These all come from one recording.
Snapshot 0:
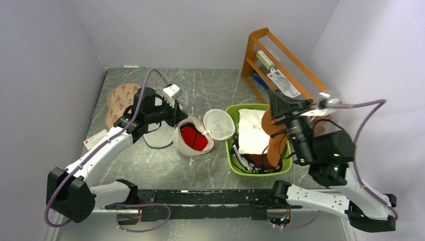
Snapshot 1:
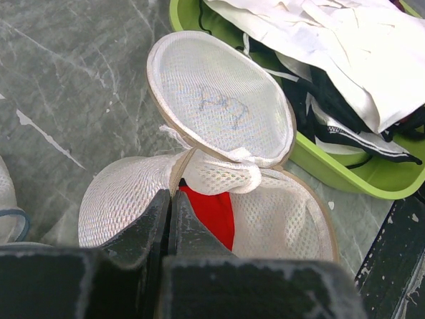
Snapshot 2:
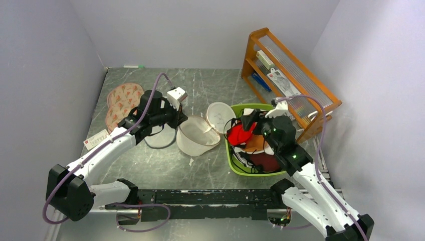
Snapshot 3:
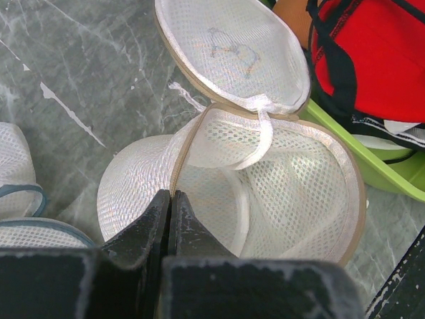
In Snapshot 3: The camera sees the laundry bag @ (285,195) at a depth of 26 cm.
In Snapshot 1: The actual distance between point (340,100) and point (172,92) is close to 17 cm.
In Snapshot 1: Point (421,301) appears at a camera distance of 40 cm.
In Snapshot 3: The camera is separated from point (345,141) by 30 cm.
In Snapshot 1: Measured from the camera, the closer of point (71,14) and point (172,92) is point (172,92).
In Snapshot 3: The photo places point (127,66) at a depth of 35 cm.
